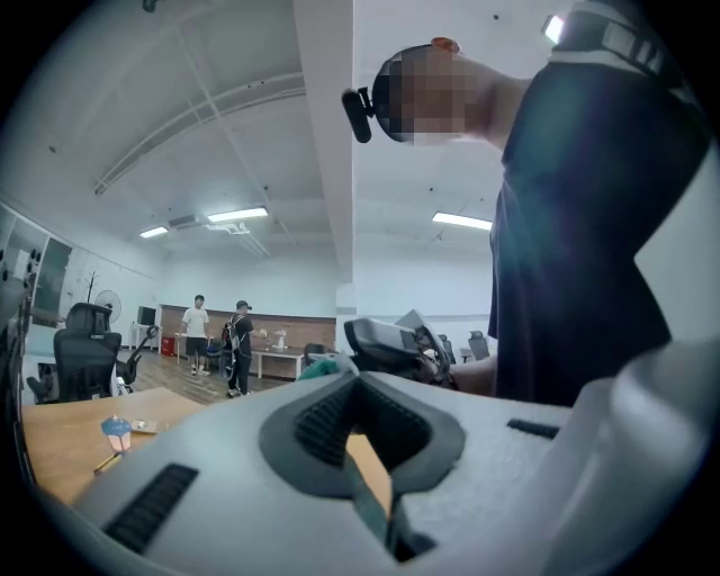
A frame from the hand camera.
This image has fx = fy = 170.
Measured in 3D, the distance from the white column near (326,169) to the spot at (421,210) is 256.9 cm.
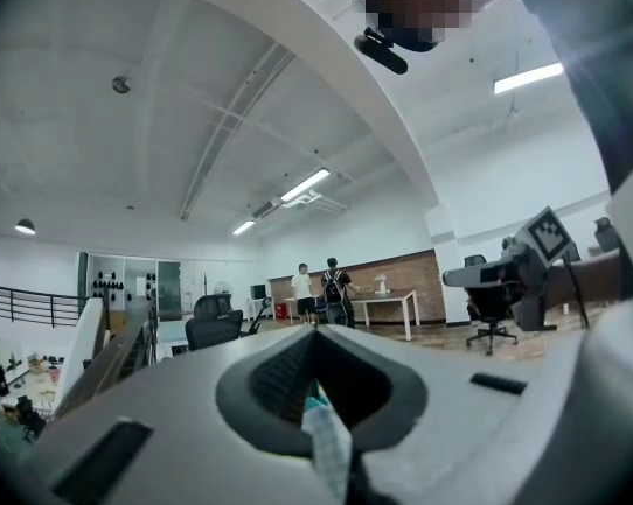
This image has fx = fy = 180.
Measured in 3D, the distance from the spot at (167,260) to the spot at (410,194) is 635.7 cm.
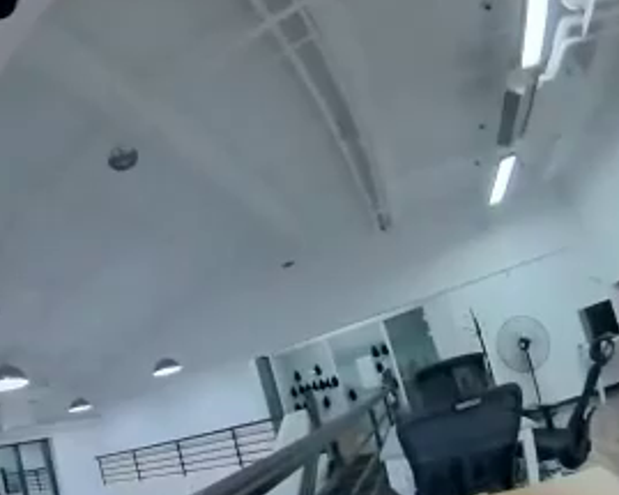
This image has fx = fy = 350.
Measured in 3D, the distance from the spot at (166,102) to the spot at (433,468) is 280.4 cm.
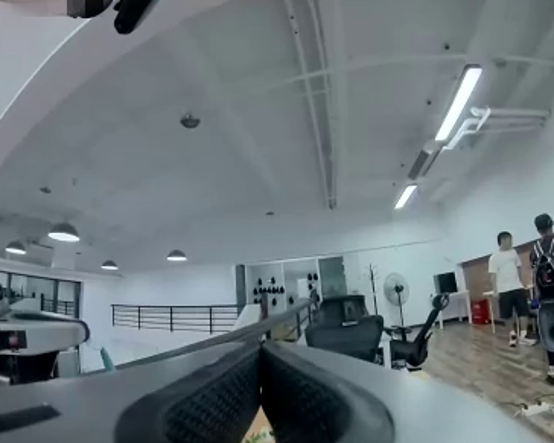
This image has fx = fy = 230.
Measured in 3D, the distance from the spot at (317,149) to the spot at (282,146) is 57.0 cm.
